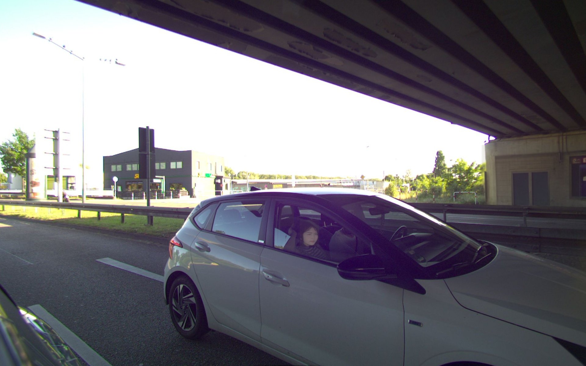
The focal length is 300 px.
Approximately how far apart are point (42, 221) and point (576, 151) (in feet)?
94.0

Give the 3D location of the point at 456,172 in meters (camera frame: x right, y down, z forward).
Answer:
(27.67, -1.48, 50.21)

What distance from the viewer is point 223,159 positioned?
57429mm

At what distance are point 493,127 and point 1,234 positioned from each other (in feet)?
80.3

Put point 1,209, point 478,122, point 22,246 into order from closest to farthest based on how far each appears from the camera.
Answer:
point 22,246
point 478,122
point 1,209

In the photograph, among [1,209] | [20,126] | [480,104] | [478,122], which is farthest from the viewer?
[20,126]

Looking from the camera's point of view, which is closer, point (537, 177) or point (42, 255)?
point (42, 255)

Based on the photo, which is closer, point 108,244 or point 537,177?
point 108,244

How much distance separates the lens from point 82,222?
40.6 ft

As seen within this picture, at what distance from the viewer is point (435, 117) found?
1573 centimetres

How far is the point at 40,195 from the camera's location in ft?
87.1

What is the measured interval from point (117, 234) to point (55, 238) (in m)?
1.96

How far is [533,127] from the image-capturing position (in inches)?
743

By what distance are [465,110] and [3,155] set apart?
55.6m

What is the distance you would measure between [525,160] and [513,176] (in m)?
1.19

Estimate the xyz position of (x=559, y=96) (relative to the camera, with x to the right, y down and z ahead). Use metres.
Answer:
(13.78, -4.23, 15.48)

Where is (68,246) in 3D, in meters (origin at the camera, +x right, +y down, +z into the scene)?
(-5.85, 1.67, 8.11)

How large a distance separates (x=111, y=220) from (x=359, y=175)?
23144mm

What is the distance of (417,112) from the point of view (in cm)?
1454

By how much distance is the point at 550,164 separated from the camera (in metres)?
19.2

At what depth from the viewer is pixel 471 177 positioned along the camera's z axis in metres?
47.8

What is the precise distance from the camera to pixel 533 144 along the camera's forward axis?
19.8 meters
